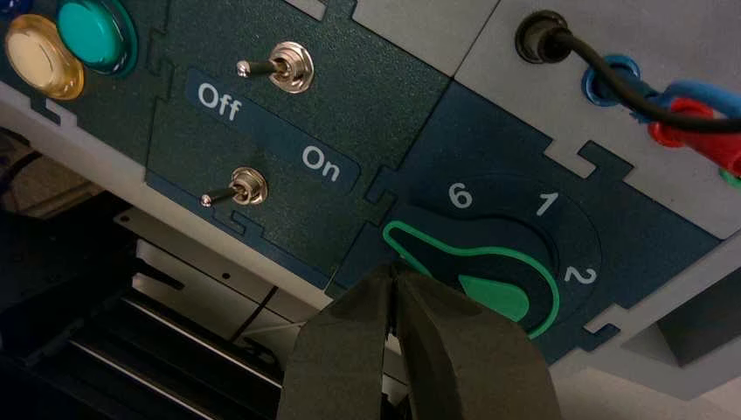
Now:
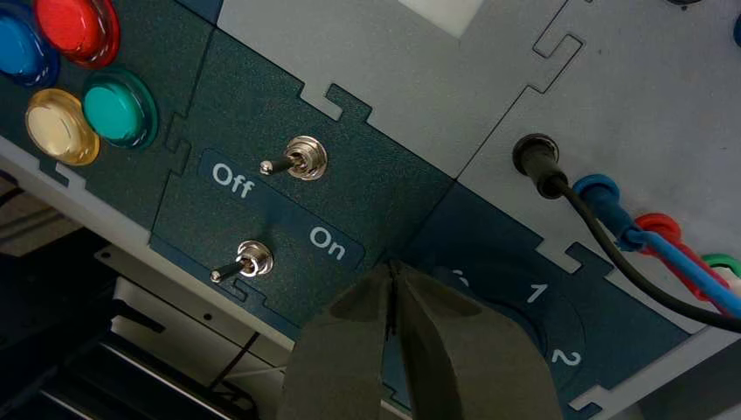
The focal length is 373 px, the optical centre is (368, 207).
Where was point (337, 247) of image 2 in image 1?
[331, 167]
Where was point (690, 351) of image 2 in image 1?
[720, 260]
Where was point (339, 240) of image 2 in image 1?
[333, 159]
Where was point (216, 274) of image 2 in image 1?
[206, 198]
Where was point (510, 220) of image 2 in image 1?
[515, 120]
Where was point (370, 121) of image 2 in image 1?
[355, 16]
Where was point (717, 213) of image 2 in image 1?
out of view
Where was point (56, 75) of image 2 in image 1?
[30, 1]
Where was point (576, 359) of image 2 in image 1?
[591, 276]
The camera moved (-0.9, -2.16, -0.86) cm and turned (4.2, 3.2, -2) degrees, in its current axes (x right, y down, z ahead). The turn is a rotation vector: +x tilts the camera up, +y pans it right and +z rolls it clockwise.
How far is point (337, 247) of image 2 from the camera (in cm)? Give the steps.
Same point in image 1: (331, 167)
Lens distortion: small
Without the rotation = (331, 167) rotated by (-4.2, -3.2, 2) degrees = (311, 193)
Disparity in y = 193 − 247 = -54 px
Pixels from centre = 193 − 207 = -14 px
Depth = (focal length × move down − pixels from centre × move ahead) ÷ disparity = (373 × (-2.16) − (-14) × (-0.86)) ÷ (-54) = (-805.68 − 12.04) ÷ (-54) = -817.72 ÷ (-54) = 15.1 cm
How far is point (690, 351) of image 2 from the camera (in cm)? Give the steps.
Same point in image 1: (720, 260)
Lens distortion: small
Without the rotation = (720, 260) rotated by (-4.2, -3.2, 2) degrees = (685, 296)
Disparity in y = 296 − 351 = -55 px
Pixels from centre = 296 − 207 = 89 px
Depth = (focal length × move down − pixels from centre × move ahead) ÷ disparity = (373 × (-2.16) − 89 × (-0.86)) ÷ (-55) = (-805.68 − (-76.54)) ÷ (-55) = -729.14 ÷ (-55) = 13.3 cm
